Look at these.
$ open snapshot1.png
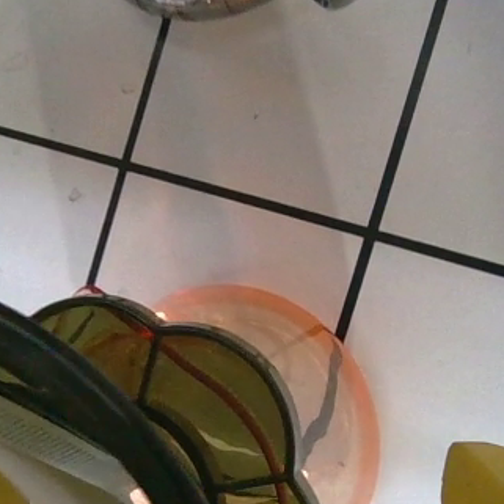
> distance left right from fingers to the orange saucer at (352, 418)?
right: 4.4 centimetres
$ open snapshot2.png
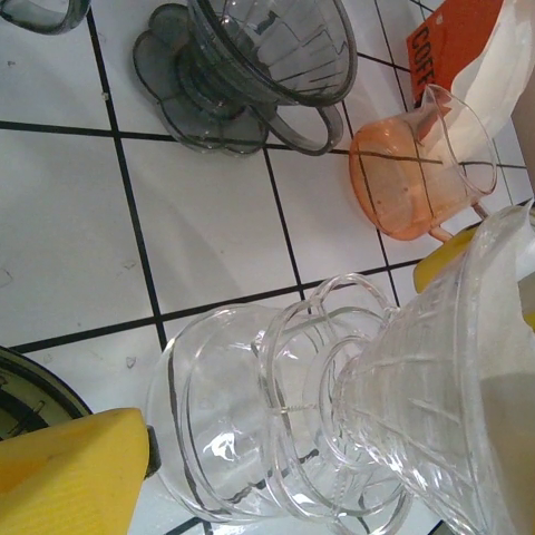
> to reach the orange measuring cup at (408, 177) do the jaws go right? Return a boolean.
true
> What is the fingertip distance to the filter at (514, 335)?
about 4.4 centimetres
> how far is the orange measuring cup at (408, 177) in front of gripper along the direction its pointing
about 33.0 centimetres
